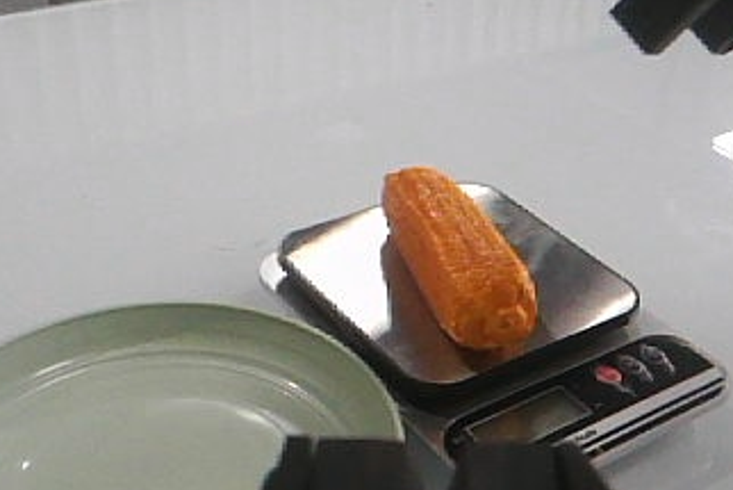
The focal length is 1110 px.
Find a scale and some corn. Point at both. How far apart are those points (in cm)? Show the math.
Scale: at (597, 381), depth ≈ 50.0 cm
Corn: at (474, 283), depth ≈ 47.0 cm
Difference across the image ≈ 7.2 cm
Depth difference = 50.0 - 47.0 = 3.0 cm
Total distance = √(difference across the image² + depth difference²) = √(7.2² + 3.0²) = 7.8 cm
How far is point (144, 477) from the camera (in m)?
0.456
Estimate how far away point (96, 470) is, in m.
0.457
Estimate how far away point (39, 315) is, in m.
0.559
